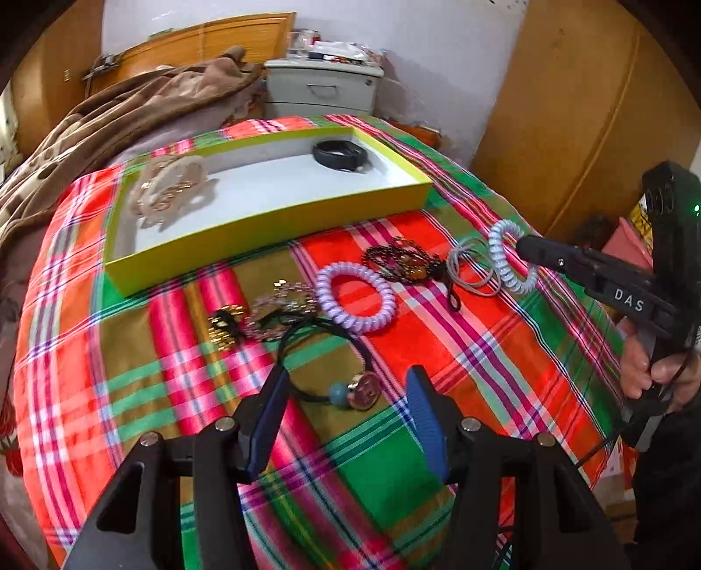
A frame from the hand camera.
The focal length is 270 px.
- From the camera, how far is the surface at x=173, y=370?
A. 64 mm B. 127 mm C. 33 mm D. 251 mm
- B
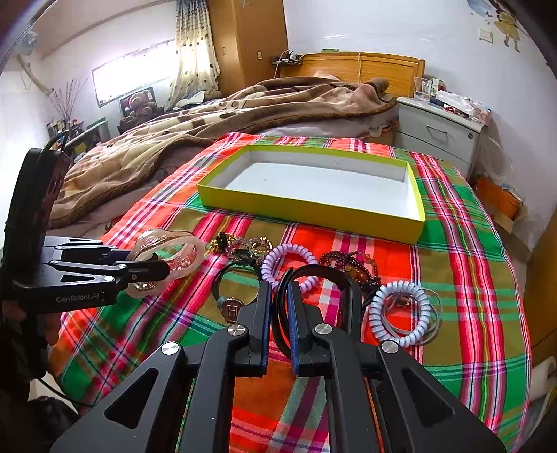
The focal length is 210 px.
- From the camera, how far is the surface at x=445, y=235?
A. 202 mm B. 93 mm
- A
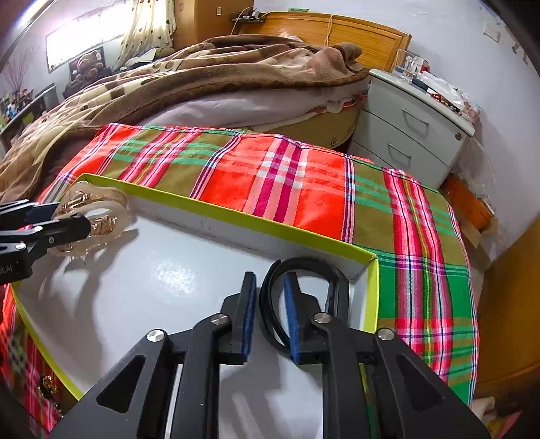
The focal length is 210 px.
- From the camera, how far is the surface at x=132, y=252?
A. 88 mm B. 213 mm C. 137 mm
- C
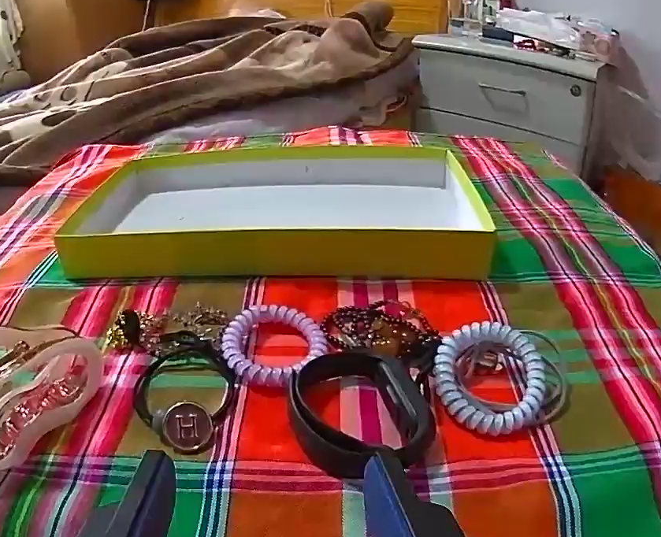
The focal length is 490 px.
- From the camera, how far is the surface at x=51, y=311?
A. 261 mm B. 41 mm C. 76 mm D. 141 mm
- A
